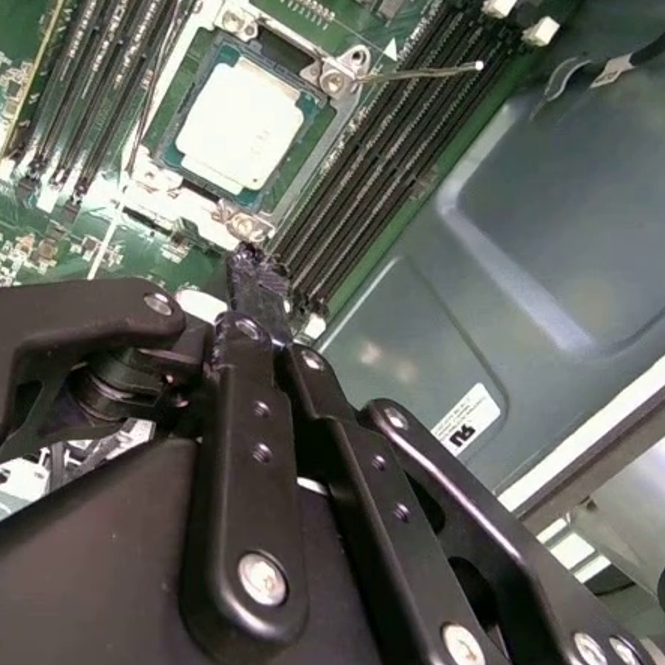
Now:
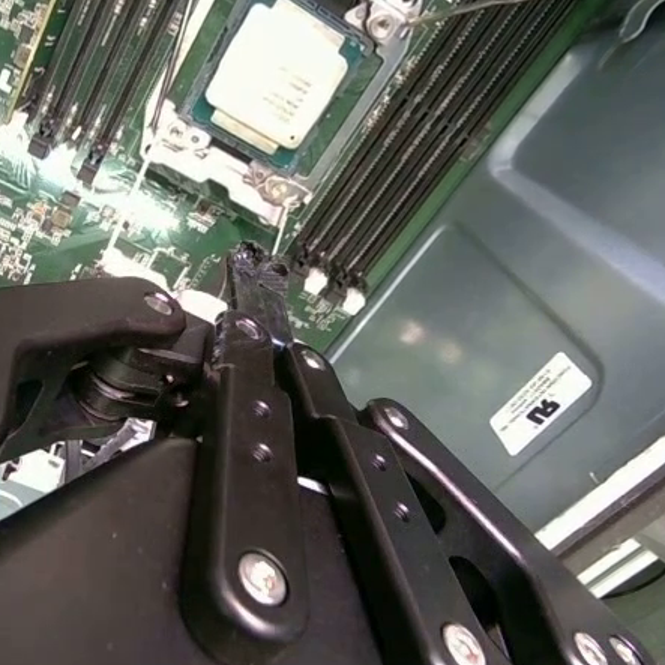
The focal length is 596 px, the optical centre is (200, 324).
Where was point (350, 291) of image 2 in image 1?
[312, 317]
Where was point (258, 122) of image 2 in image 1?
[224, 166]
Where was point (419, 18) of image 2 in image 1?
[367, 76]
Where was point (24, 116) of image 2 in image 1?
[12, 163]
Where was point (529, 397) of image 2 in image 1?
[452, 421]
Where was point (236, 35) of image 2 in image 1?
[202, 89]
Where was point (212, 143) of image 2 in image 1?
[183, 184]
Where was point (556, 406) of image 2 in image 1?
[472, 431]
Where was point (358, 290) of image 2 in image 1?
[319, 315]
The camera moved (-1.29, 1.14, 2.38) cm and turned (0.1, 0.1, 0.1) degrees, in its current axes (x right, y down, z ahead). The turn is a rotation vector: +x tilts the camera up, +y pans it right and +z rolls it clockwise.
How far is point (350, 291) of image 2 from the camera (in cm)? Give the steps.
Match in image 1: (312, 317)
Lens distortion: small
With the camera's turn undone = (312, 317) rotated by (-0.1, -0.1, -0.1) degrees = (311, 318)
Shift in x = 311 - 350 = -39 px
Pixels from centre = 311 - 200 = 111 px
Depth = (focal length * move right - pixels from centre * move ahead) / shift = (596 * (-1.29) - 111 * 2.38) / (-39) = (-768.84 - 264.18) / (-39) = -1033.02 / (-39) = 26.5 cm
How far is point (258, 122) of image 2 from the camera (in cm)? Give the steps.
Match in image 1: (224, 166)
Lens distortion: small
With the camera's turn undone = (224, 166) rotated by (-0.1, -0.1, -0.1) degrees = (223, 167)
Shift in y = 167 - 122 = 45 px
Pixels from centre = 167 - 324 = -157 px
Depth = (focal length * move down - pixels from centre * move ahead) / shift = (596 * 1.14 - (-157) * 2.38) / 45 = (679.44 - (-373.66)) / 45 = 1053.1 / 45 = 23.4 cm
